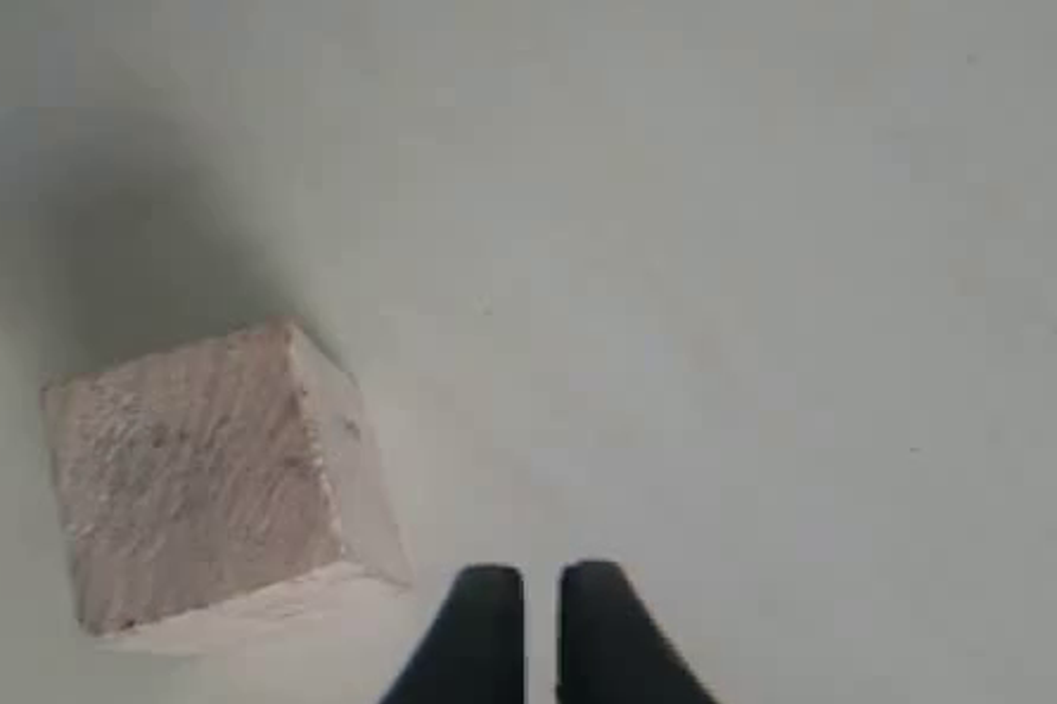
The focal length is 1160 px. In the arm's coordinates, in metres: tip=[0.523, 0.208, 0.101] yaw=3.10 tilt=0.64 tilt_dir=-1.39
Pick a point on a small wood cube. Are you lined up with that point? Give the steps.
Small wood cube: at (216, 468)
Spot straight below the gripper: (621, 651)
Offset right in the picture ≈ -0.072 m
Offset up in the picture ≈ 0.032 m
Picture right, in the arm's axes = (cos(yaw), sin(yaw)) = (cos(3.10), sin(3.10)) = (-0.999, 0.042)
Picture up, in the arm's axes = (-sin(yaw), cos(yaw)) = (-0.042, -0.999)
Move = offset right * picture right + offset up * picture up = -0.072 * (-0.999, 0.042) + 0.032 * (-0.042, -0.999) = (0.071, -0.035) m
Goal = tip + move = (0.523, 0.208) + (0.071, -0.035) = (0.594, 0.173) m
Length of the move = sqrt(0.071^2 + (-0.035)^2) = 0.079 m
Lined up (within 0.02 m)? 0.079 >= 0.02, so no
